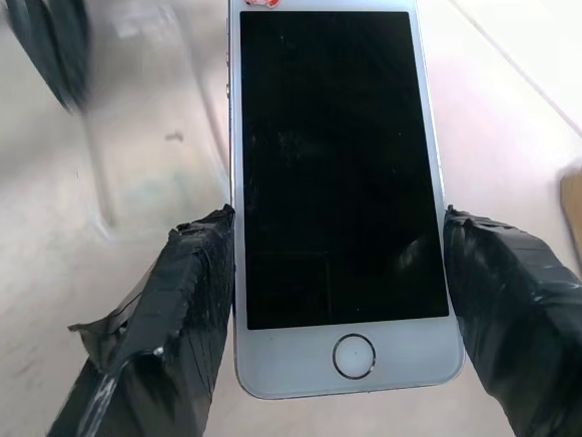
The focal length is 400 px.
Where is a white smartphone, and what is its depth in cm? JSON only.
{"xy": [344, 307], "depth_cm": 9.2}
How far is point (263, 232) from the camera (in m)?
0.095
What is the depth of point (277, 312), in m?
0.091
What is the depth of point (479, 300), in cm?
7.7
